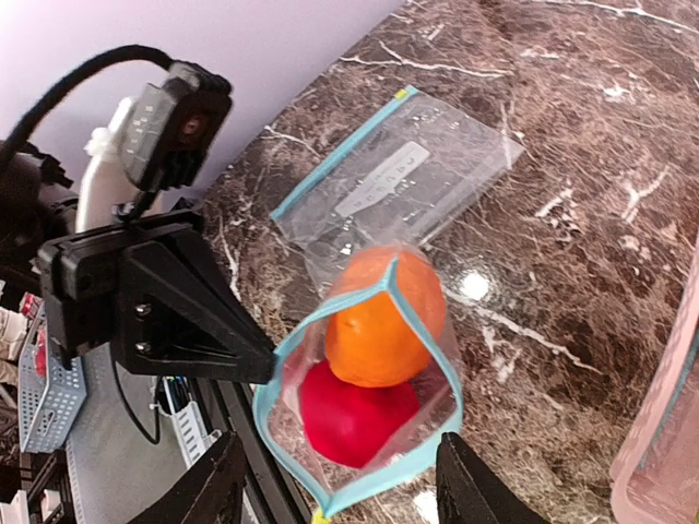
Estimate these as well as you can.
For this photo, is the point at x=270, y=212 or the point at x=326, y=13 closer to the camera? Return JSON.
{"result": "point at x=270, y=212"}
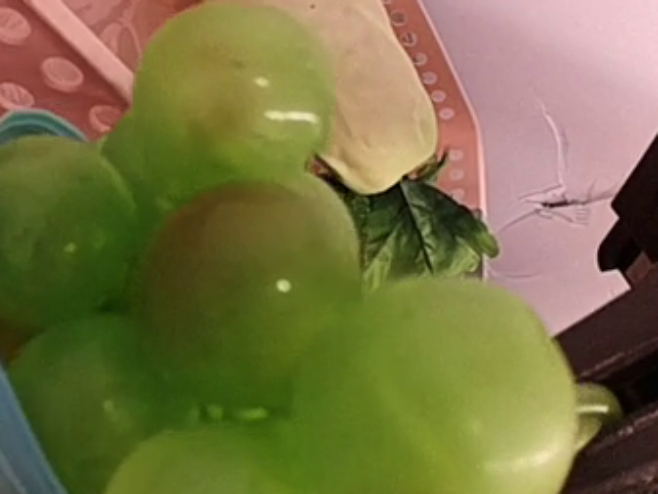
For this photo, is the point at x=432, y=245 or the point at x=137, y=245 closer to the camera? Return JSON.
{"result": "point at x=137, y=245"}
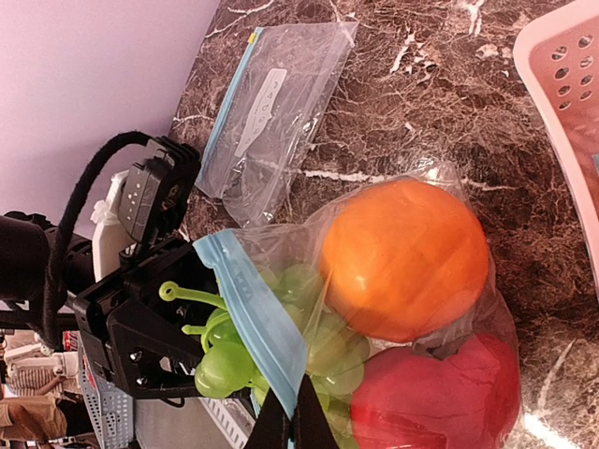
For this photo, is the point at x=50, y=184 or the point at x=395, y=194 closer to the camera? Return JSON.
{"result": "point at x=395, y=194"}
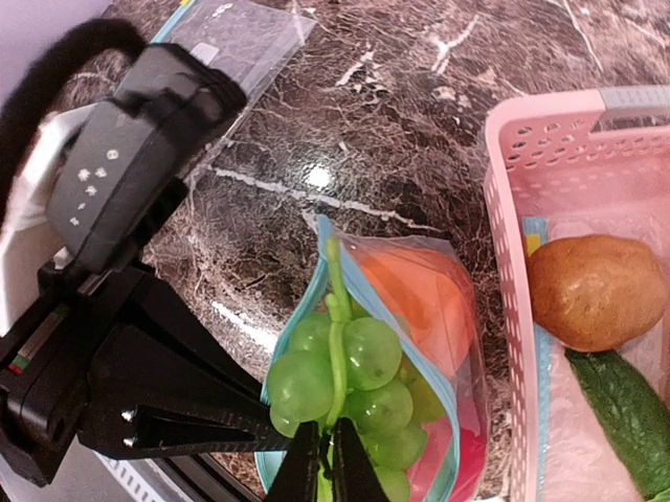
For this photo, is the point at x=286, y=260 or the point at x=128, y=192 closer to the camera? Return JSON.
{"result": "point at x=128, y=192"}
